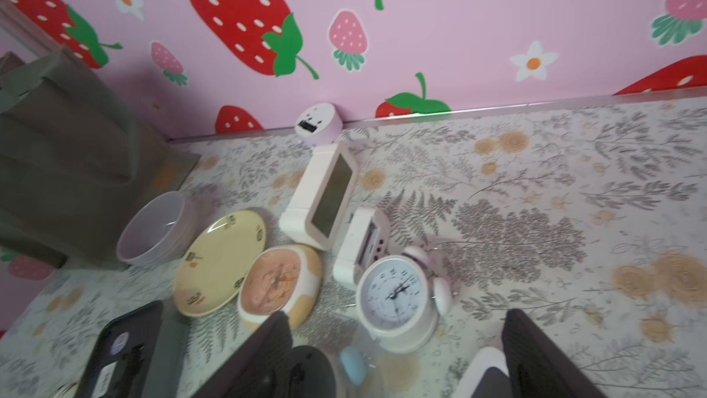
if the hand moves 0.1 metres straight ahead, does it still fall short of the white twin-bell alarm clock located at (393, 300)
Answer in JSON.

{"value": true}

